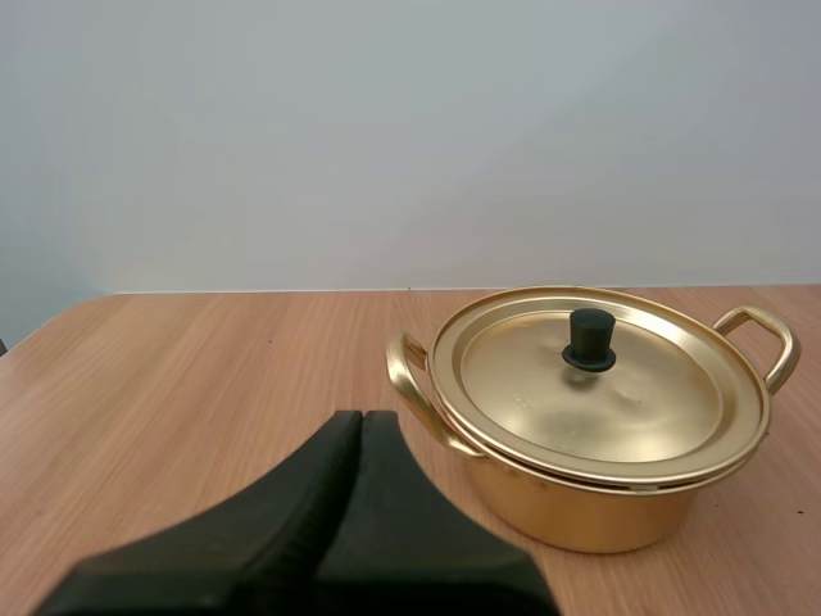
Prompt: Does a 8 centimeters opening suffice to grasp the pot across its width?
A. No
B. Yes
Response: A

